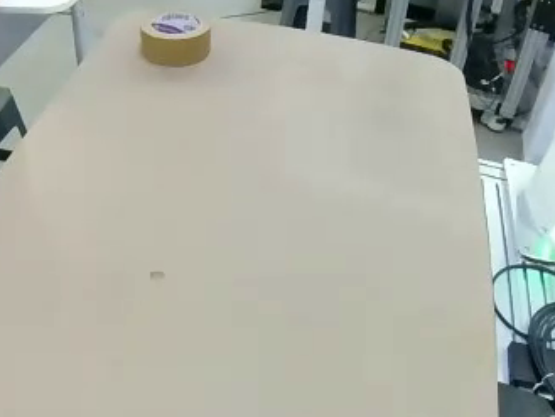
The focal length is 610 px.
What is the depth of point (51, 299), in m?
0.60
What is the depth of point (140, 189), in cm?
70.4
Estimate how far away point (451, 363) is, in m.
0.56
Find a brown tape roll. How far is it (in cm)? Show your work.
Location: (172, 39)
Edges: (140, 39), (210, 39)
Apparent size = 210 - 140 = 70 px
Actual size ≈ 10.5 cm
Depth = focal length × actual size / apparent size = 610 × 10.5 / 70 = 91.5 cm
